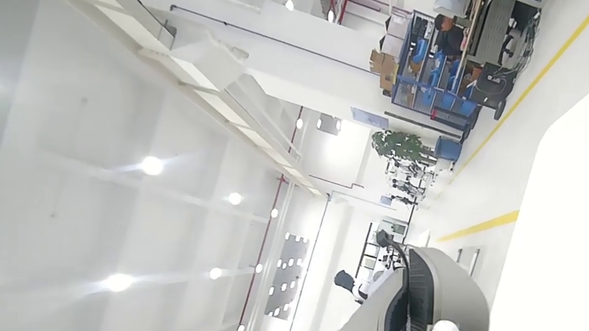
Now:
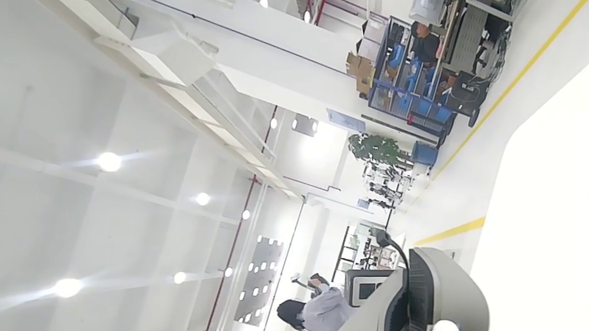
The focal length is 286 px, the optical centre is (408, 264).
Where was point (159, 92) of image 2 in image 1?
[195, 98]
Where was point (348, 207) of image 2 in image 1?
[371, 204]
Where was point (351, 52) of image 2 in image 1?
[374, 49]
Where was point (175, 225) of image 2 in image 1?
[211, 224]
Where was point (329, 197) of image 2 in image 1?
[352, 195]
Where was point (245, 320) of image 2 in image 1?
[274, 314]
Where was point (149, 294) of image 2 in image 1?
[189, 289]
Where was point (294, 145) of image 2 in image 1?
[319, 144]
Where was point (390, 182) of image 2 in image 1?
[412, 178]
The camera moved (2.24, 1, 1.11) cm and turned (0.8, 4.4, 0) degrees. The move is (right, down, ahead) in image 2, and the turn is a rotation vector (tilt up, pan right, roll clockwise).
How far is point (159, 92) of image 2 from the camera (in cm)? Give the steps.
In image 1: (195, 98)
Lens distortion: small
With the camera's turn undone = (195, 98) rotated by (-0.8, -4.4, 0) degrees = (161, 93)
Disparity in x = 161 - 159 = 2 px, too small to triangulate
Depth: about 440.0 cm
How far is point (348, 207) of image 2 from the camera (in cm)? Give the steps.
In image 1: (371, 204)
Lens distortion: small
With the camera's turn undone = (371, 204) rotated by (-0.8, -4.4, 0) degrees = (349, 207)
Disparity in x = 349 - 348 = 1 px, too small to triangulate
Depth: about 730.4 cm
